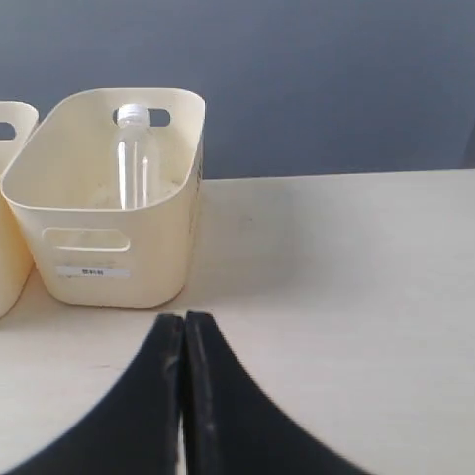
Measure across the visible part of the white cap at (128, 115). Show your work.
Actual size ≈ 4.0 cm
Opposite edges: (117, 115), (149, 115)
Apparent size = 149 − 117 = 32 px
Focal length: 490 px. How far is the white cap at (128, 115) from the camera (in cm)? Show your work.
Depth = focal length × actual size ÷ apparent size = 490 × 4.0 ÷ 32 = 61.2 cm
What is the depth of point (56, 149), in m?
0.562
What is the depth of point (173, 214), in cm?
43.4
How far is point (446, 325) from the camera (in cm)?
46.6
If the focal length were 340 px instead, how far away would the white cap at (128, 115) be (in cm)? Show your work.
Depth = focal length × actual size ÷ apparent size = 340 × 4.0 ÷ 32 = 42.5 cm
